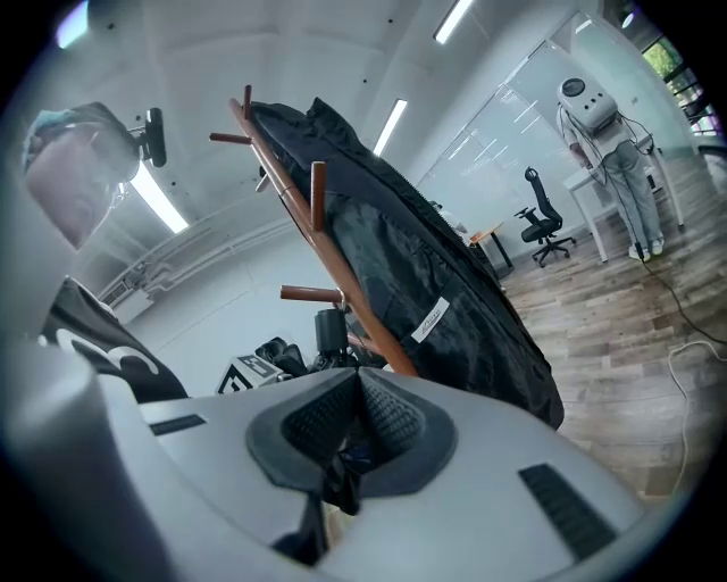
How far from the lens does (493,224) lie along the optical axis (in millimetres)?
2609

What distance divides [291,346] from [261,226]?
7.560ft

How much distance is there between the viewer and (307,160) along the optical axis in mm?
262

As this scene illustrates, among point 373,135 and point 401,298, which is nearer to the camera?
point 401,298

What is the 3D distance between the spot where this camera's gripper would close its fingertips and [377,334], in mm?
136

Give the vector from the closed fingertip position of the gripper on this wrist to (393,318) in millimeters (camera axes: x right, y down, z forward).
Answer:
(46, -15, 103)

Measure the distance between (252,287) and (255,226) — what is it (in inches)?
45.83

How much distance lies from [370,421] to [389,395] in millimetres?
30

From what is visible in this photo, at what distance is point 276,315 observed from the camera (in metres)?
2.71

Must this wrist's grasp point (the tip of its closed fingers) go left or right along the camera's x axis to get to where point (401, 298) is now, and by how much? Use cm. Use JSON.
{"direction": "right", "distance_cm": 5.4}

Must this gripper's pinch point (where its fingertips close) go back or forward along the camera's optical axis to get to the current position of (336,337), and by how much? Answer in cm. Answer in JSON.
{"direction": "forward", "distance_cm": 9.8}

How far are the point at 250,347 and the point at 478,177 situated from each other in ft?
16.18

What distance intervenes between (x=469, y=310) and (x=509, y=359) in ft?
0.30

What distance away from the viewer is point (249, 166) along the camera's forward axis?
2.19 metres

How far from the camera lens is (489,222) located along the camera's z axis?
2.67 metres

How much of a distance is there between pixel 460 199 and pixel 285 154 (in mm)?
3747

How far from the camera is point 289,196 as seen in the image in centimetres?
25.2

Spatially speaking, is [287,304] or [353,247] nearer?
[353,247]

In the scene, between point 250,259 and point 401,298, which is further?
point 250,259

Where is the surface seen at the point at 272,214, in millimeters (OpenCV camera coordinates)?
(-1723, -1410, 2902)

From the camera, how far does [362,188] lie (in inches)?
8.60

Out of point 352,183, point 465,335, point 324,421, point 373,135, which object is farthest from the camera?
point 373,135

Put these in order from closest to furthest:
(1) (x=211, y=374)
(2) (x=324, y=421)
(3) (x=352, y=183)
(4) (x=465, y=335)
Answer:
1. (2) (x=324, y=421)
2. (4) (x=465, y=335)
3. (3) (x=352, y=183)
4. (1) (x=211, y=374)

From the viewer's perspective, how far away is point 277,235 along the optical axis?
3039mm

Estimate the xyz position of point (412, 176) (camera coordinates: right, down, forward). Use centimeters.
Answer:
(117.3, -260.2, 350.9)

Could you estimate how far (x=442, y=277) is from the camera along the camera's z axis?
0.645ft

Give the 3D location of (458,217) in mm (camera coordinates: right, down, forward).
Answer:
(2009, -1482, 3182)
